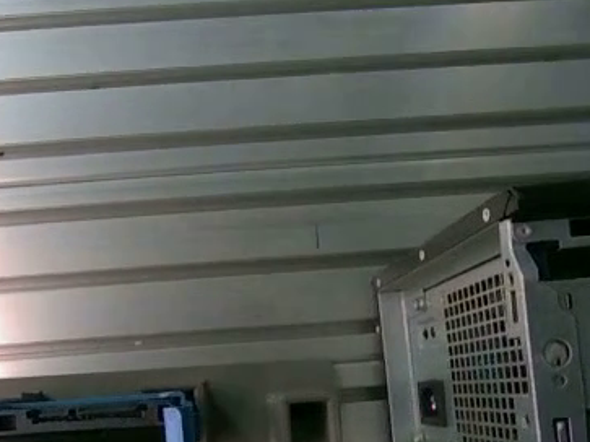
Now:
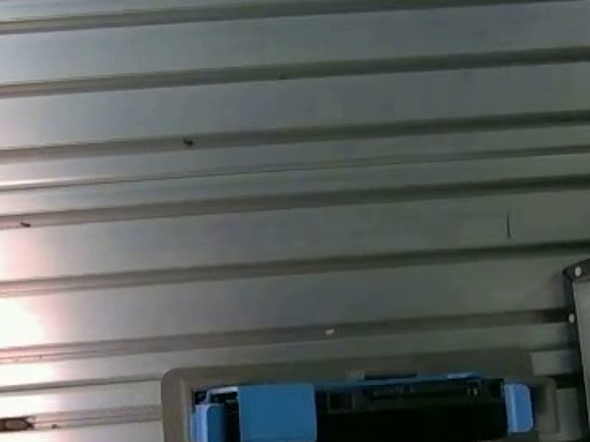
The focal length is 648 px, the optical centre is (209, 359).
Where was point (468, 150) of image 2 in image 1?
[280, 160]
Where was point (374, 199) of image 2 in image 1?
[184, 209]
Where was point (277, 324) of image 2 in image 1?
[81, 335]
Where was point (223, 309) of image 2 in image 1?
[28, 321]
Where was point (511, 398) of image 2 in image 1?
[172, 420]
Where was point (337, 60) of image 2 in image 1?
[148, 70]
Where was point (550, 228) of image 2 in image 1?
[361, 239]
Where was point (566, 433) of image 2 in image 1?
out of view
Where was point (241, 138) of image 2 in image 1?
[51, 149]
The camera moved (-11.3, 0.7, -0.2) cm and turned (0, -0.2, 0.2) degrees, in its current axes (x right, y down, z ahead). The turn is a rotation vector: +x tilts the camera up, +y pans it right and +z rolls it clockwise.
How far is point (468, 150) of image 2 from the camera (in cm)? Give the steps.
Match in image 1: (280, 160)
Lens distortion: small
Corrected for the turn = (280, 160) rotated by (0, 0.2, -0.2) degrees = (282, 160)
Parallax in x = 282 - 468 = -186 px
Pixels from centre = 282 - 209 = 73 px
Depth = (focal length · move right - pixels from centre · move ahead) / parallax = (648 · (-11.3) - 73 · (-0.2)) / (-186) = (-7322.4 - (-14.6)) / (-186) = -7307.8 / (-186) = 39.3 cm
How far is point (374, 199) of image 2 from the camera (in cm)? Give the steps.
Match in image 1: (184, 209)
Lens distortion: small
Corrected for the turn = (184, 209) rotated by (0, 0.2, -0.2) degrees = (186, 209)
Parallax in x = 186 - 374 = -188 px
Pixels from centre = 186 - 209 = -23 px
Depth = (focal length · move right - pixels from centre · move ahead) / parallax = (648 · (-11.3) - (-23) · (-0.2)) / (-188) = (-7322.4 - 4.6) / (-188) = -7327 / (-188) = 39.0 cm
